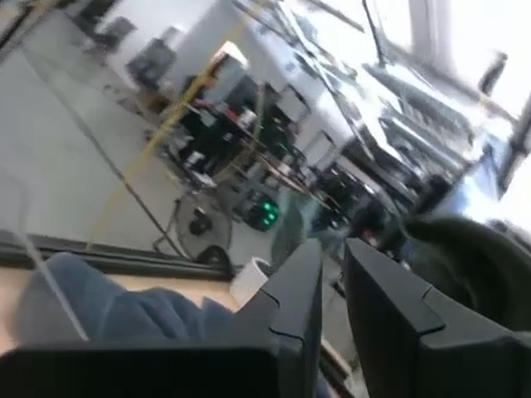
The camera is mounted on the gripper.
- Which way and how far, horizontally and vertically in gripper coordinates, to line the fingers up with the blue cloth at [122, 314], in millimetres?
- Left: 174 millimetres and down: 192 millimetres
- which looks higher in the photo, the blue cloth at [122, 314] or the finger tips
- The finger tips
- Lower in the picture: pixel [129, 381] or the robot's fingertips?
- Pixel [129, 381]
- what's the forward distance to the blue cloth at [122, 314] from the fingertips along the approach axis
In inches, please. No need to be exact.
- 8 inches
